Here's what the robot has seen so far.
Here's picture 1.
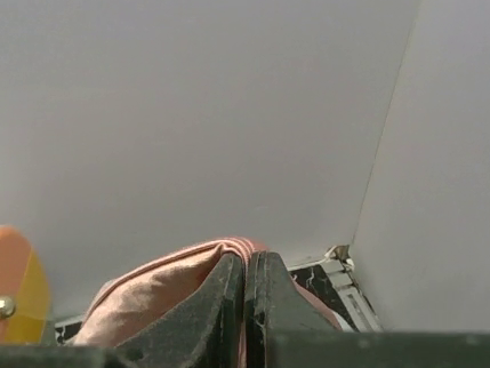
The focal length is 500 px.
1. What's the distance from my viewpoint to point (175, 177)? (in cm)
61.6
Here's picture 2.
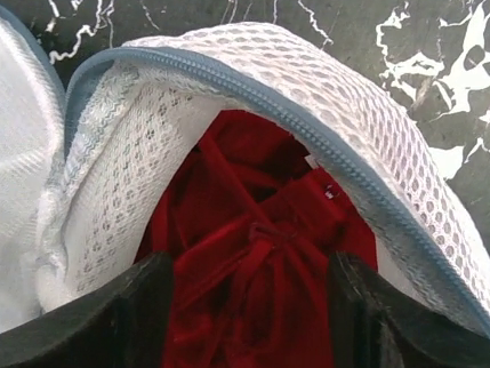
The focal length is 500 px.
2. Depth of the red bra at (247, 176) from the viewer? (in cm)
17.3
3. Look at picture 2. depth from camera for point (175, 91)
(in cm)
12.3
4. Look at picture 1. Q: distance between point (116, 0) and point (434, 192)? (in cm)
39.7
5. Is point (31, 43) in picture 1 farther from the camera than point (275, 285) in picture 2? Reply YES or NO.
YES.
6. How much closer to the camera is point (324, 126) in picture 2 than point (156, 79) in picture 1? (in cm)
42.4
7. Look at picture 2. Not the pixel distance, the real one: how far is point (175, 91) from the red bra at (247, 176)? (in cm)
5.6
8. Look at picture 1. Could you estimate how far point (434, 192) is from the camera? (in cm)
56.8
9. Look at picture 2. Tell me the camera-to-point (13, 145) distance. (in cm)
17.4
